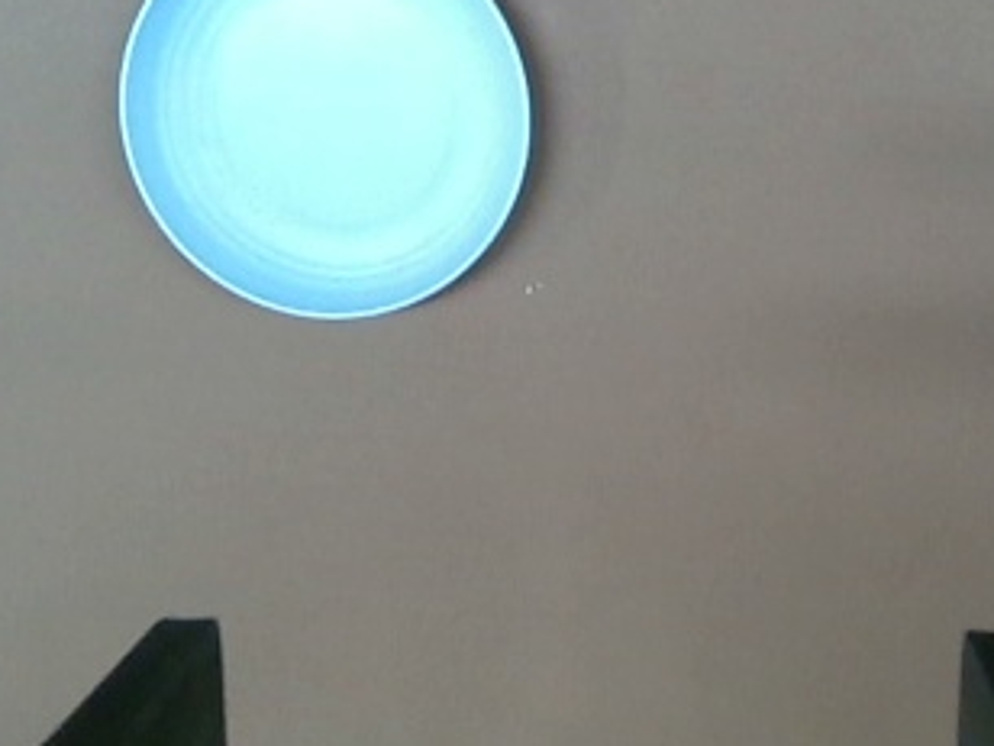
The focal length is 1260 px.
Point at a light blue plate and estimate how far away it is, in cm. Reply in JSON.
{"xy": [321, 101], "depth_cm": 61.6}
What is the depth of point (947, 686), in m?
0.675
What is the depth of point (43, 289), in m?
0.646
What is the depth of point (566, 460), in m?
0.656
